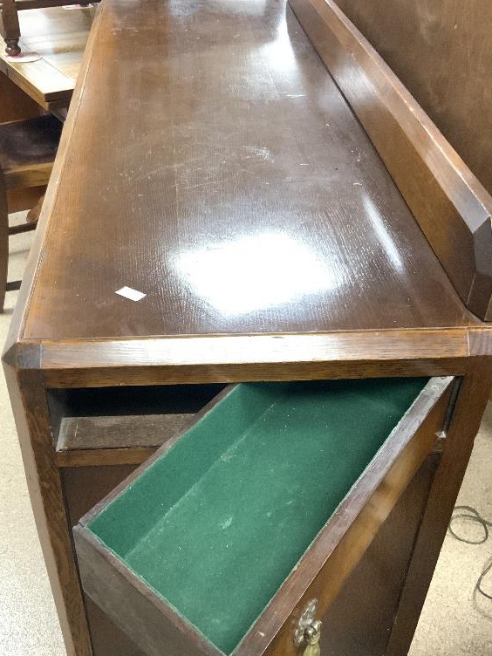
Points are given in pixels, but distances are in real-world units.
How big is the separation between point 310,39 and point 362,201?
0.70 meters

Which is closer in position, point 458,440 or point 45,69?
point 458,440

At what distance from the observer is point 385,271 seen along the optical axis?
2.46 ft

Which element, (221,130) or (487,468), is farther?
(487,468)

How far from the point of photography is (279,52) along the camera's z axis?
4.52ft

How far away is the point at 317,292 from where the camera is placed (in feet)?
2.36

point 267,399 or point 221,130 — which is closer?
point 267,399

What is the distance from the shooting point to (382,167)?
964 millimetres

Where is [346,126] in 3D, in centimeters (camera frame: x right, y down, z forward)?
(15, -31, 108)

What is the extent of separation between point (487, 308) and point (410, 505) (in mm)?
267

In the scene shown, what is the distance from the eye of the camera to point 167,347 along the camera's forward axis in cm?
64

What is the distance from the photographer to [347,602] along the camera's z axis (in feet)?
2.90

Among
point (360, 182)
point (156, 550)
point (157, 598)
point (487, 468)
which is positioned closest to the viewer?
point (157, 598)

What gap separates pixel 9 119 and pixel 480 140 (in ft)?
5.76

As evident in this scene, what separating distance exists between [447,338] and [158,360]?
0.27m

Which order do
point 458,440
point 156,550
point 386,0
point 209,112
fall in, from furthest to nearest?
point 386,0
point 209,112
point 458,440
point 156,550

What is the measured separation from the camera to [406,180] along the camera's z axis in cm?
88

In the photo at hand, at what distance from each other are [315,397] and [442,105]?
84 centimetres

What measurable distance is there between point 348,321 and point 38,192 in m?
2.15

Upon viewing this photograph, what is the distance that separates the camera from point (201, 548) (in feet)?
2.02

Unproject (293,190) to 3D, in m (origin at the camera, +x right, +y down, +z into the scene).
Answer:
(0.06, -0.18, 0.91)

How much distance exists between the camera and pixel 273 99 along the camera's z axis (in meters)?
1.17

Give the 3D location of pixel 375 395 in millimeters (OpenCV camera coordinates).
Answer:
(139, 73, 739)
